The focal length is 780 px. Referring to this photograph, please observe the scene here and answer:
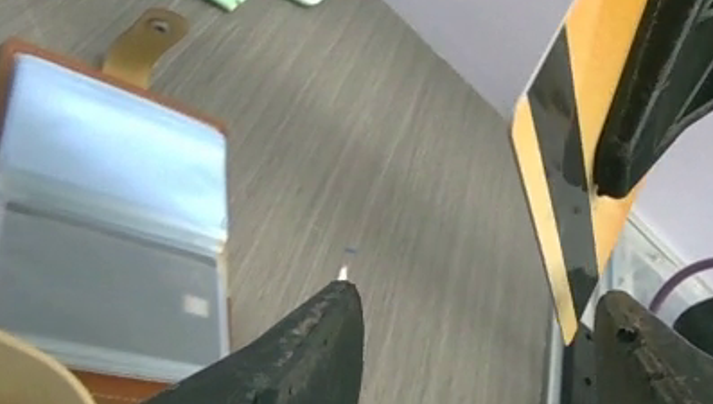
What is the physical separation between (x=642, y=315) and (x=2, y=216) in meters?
0.251

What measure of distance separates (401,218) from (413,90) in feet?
0.430

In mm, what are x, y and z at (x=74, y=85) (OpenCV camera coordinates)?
(-117, -49, 353)

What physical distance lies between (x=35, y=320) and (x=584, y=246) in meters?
0.208

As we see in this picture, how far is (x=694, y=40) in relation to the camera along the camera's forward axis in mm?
141

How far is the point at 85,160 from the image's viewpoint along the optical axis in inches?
13.22

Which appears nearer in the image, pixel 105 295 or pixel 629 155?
pixel 629 155

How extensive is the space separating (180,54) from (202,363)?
0.179 m

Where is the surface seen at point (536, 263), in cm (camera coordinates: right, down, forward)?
(13.1, 4.4, 55.2)

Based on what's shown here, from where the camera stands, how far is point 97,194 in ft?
1.084

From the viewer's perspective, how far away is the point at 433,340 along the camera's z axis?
1.419 feet

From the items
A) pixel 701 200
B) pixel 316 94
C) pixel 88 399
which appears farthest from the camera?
pixel 701 200

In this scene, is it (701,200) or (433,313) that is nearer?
(433,313)

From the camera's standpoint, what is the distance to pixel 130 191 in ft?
1.122

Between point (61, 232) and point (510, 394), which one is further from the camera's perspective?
point (510, 394)

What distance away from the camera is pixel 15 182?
312 millimetres

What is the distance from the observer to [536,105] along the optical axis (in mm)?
119

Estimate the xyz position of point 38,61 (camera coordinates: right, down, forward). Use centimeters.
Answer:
(-13.0, -5.8, 34.9)

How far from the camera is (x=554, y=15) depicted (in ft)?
1.967

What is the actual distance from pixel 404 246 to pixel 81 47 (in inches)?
7.79

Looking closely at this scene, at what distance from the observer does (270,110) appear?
1.469 feet

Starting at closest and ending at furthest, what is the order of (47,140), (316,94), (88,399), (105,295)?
1. (88,399)
2. (105,295)
3. (47,140)
4. (316,94)

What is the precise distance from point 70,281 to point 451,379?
20.8 cm
